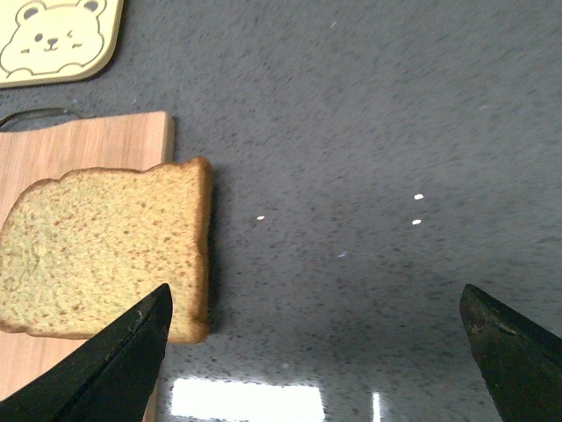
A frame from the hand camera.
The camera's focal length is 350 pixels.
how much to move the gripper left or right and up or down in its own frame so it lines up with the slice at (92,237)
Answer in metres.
left: 0.134 and down: 0.059

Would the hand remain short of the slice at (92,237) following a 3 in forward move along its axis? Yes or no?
yes

